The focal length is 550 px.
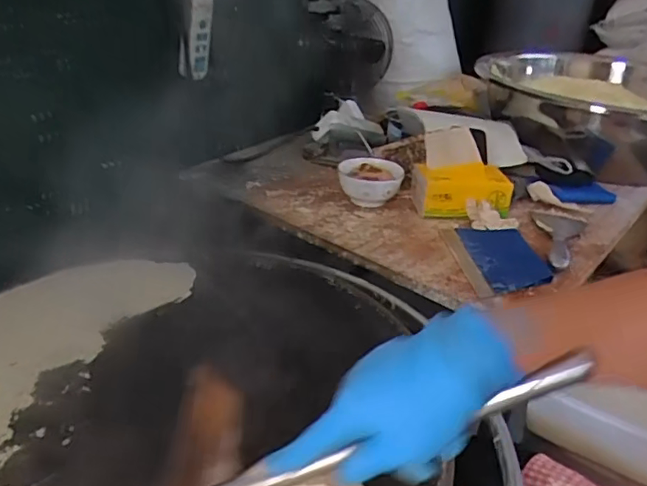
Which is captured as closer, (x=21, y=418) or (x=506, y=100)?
(x=21, y=418)

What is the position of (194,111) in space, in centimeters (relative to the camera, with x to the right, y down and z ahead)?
(-32.7, -33.5, 141.5)

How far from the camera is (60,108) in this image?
1.08 metres

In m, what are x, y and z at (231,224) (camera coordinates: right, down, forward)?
(-0.187, -0.037, 1.128)

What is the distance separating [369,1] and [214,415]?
4.015 ft

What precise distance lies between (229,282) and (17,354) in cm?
24.6

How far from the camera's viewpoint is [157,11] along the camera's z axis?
114.9 centimetres

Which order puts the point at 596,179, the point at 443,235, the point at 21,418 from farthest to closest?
1. the point at 596,179
2. the point at 443,235
3. the point at 21,418

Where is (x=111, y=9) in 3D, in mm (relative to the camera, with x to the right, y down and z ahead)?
(-405, -445, 1073)

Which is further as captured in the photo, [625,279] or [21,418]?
[21,418]

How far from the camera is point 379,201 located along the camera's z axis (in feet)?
3.23

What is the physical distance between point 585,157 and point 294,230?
2.046ft

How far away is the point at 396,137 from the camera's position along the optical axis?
1205 millimetres

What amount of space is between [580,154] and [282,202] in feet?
2.00

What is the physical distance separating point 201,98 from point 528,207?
2.815ft

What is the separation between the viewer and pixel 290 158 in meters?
1.23

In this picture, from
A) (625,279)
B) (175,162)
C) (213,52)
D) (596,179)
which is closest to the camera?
(625,279)

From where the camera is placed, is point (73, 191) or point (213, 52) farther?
point (213, 52)

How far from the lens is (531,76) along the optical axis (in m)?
1.30

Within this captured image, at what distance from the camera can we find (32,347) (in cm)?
62.3

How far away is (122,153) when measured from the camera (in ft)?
3.83

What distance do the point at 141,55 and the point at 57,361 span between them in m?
0.81

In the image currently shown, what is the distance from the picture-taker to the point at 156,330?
2.107ft
